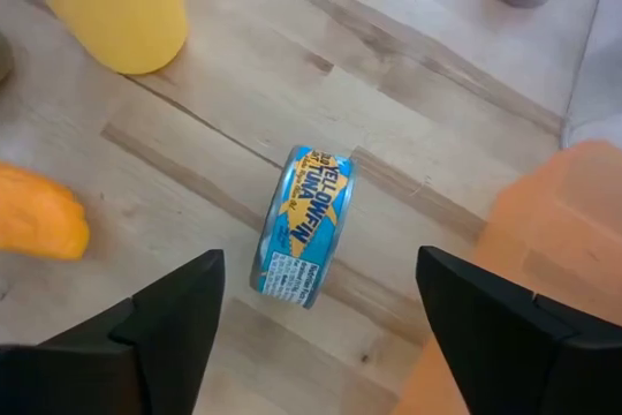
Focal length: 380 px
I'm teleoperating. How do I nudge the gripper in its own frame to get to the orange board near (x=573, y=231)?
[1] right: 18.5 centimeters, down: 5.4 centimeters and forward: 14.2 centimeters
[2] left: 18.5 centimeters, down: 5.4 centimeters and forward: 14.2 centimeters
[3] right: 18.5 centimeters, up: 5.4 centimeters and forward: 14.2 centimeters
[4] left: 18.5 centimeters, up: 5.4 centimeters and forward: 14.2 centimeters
1
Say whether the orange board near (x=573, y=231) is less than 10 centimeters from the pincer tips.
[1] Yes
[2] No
2
